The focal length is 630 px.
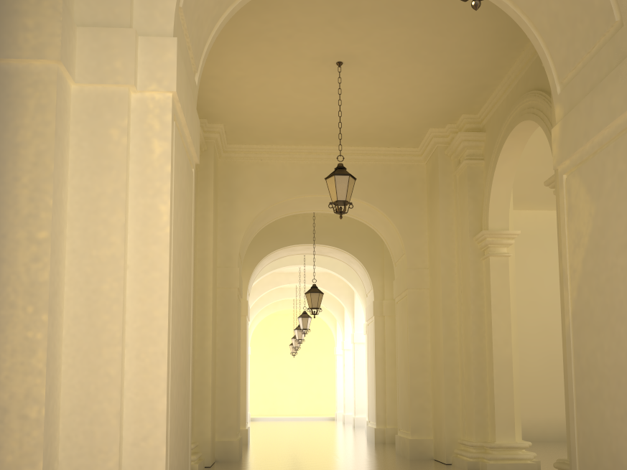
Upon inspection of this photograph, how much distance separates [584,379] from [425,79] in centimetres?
671

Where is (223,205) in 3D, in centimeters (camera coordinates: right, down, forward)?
(-191, -61, 1354)

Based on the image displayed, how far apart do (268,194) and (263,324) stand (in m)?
26.7

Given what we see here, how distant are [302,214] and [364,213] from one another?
4044 mm

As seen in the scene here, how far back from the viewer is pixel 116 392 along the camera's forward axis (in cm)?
423

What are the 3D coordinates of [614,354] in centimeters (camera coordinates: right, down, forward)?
(251, 99, 517)

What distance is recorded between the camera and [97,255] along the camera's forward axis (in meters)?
4.47

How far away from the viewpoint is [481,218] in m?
12.0

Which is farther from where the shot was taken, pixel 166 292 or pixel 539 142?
pixel 539 142

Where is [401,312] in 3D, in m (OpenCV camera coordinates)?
(1.96, 1.73, 13.98)

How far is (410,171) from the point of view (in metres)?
14.0

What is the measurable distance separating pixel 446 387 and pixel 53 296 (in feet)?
30.1

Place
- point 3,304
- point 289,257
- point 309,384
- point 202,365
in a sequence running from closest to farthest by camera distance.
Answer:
1. point 3,304
2. point 202,365
3. point 289,257
4. point 309,384

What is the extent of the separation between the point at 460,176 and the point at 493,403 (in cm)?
448

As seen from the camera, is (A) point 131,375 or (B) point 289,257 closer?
(A) point 131,375

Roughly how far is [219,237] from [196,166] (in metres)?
1.76

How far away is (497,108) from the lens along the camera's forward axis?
11.6 m

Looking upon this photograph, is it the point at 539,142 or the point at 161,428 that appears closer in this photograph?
the point at 161,428

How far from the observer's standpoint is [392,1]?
9.05 metres

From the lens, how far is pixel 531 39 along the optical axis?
22.2 feet

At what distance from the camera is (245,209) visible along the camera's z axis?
1355 centimetres

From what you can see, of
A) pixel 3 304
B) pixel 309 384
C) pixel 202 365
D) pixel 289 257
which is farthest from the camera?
pixel 309 384

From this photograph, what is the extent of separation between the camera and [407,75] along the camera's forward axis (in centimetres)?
1096
